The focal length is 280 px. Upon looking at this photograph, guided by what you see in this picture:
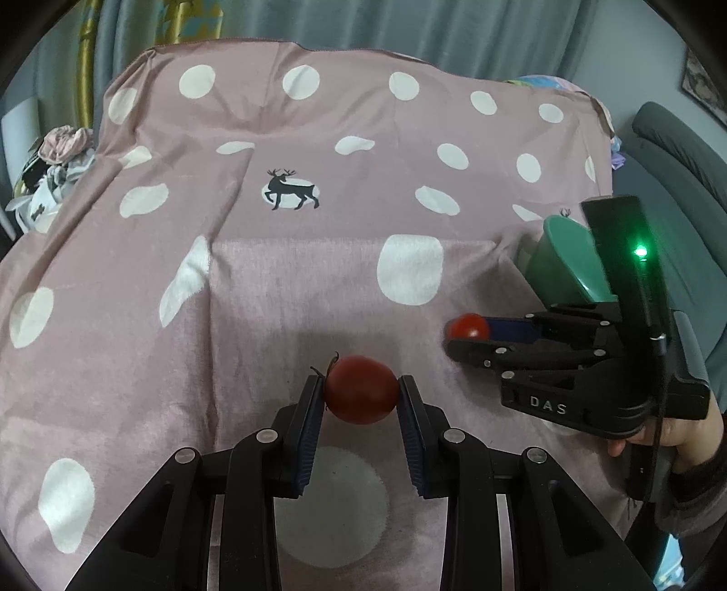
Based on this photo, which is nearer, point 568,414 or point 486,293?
point 568,414

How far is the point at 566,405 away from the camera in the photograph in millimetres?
93

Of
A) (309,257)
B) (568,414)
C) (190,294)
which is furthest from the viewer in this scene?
(309,257)

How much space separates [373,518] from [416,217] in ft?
0.99

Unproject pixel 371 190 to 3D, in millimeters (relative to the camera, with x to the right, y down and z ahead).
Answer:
(13, -153, 335)

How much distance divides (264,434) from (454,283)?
21.7cm

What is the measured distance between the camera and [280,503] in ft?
0.38

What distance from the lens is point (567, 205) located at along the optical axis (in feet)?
1.61

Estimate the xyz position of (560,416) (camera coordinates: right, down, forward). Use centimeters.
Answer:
(9.0, 4.8, 9.6)

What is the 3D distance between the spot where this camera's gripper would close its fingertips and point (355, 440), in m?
0.04

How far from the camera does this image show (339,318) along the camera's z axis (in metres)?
0.20

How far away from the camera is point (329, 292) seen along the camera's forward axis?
0.680 ft

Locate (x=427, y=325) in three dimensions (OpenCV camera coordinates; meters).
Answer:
(0.052, 0.012, 0.219)

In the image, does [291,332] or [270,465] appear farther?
[291,332]

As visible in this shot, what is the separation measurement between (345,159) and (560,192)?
500 mm

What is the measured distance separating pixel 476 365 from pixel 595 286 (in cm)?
29.1

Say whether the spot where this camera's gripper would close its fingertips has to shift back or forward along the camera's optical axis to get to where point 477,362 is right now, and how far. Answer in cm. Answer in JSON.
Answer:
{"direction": "forward", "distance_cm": 3.9}

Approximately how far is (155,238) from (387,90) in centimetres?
47.5

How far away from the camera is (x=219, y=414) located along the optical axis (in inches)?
5.22

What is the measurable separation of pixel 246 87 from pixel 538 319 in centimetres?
53.0

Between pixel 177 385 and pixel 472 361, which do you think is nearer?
pixel 177 385

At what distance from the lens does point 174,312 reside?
0.15 meters

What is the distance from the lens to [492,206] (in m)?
0.40

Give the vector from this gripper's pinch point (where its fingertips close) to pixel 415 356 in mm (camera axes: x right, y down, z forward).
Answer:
(39, -2, 66)

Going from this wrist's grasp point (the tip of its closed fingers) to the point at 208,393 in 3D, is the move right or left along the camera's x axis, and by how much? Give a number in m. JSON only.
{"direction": "left", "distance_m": 0.083}

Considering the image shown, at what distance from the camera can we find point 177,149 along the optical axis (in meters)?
0.32

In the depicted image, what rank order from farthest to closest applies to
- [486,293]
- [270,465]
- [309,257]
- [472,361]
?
[486,293] > [309,257] > [472,361] > [270,465]
